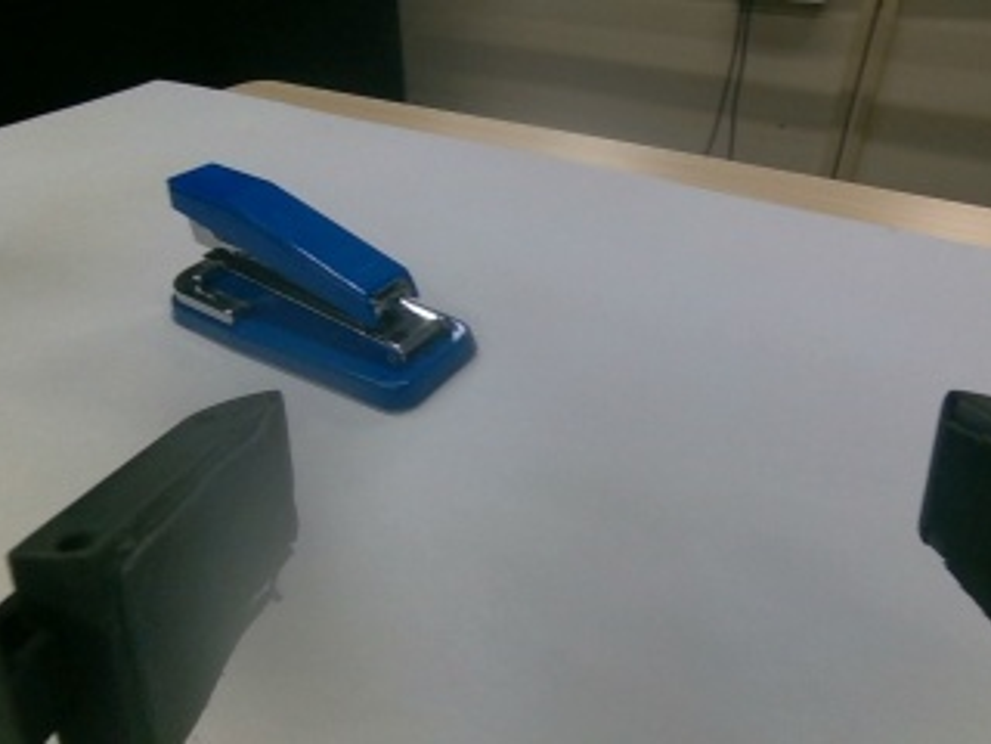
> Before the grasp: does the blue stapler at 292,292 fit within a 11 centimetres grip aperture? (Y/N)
Y
